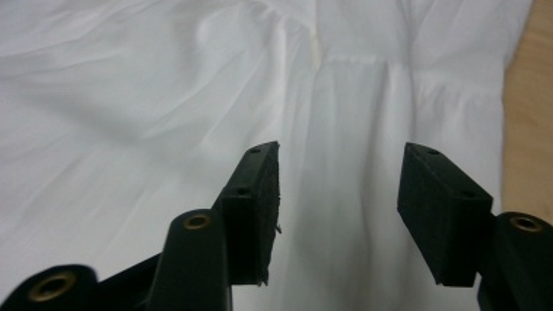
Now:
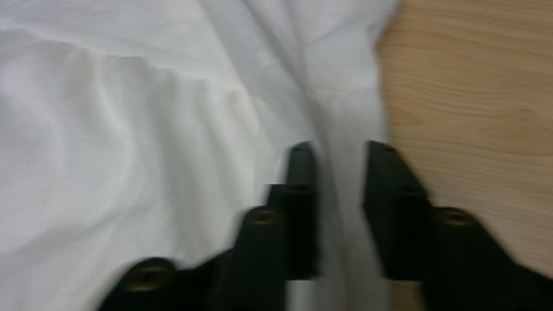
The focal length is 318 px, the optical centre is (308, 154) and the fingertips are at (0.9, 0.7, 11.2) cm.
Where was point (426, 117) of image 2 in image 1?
[542, 121]
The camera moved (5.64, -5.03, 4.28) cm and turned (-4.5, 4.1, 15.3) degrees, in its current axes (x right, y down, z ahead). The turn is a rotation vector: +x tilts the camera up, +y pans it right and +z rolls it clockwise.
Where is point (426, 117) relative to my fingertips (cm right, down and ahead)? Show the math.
In image 1: (542, 121)
Lens distortion: small
Without the rotation = (542, 121) rotated by (4.5, -4.1, -15.3) degrees = (493, 42)
Parallax in y = 42 - 117 = -75 px
Pixels from centre = 42 - 154 = -112 px
Depth = (focal length · move down - pixels from centre · move ahead) / parallax = (318 · (-5.03) - (-112) · 4.28) / (-75) = (-1599.54 - (-479.36)) / (-75) = -1120.18 / (-75) = 14.9 cm
Right of the camera = (x - centre x) · depth / focal length = (426 - 308) · 14.9 / 318 = 5.5 cm
Down from the camera = (y - centre y) · depth / focal length = (117 - 154) · 14.9 / 318 = -1.7 cm
Offset = (right, down, depth) - fingertips = (5.5, -1.7, 14.9) - (0.9, 0.7, 11.2) = (4.6, -2.4, 3.7) cm
If I closed now, would that point be between the fingertips? no
